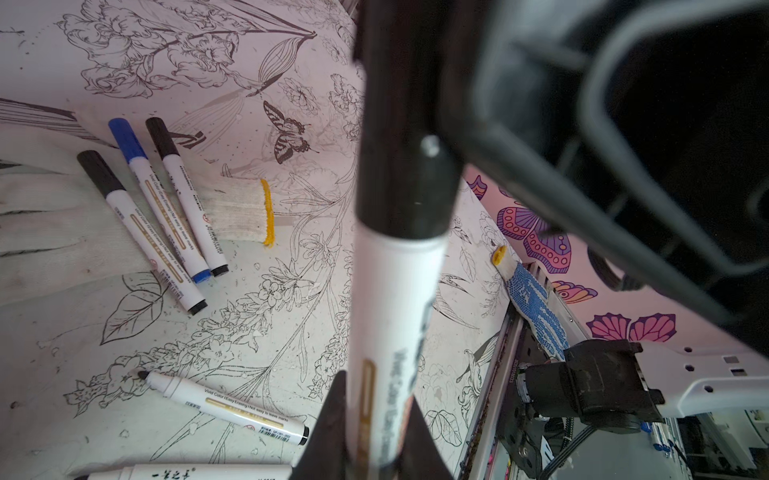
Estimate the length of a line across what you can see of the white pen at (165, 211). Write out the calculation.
Physical size ≈ 14.0 cm
Opposite edges: (113, 118), (203, 280)
Size in pixels = √((203 − 113)² + (280 − 118)²) = 185 px
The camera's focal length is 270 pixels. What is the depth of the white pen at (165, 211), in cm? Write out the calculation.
Depth = focal length × physical size ÷ size in pixels = 270 × 14.0 ÷ 185 = 20.4 cm
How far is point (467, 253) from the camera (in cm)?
48.1
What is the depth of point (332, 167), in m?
0.37
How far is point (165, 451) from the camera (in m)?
0.17
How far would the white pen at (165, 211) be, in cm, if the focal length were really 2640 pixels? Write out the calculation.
Depth = focal length × physical size ÷ size in pixels = 2640 × 14.0 ÷ 185 = 199.8 cm
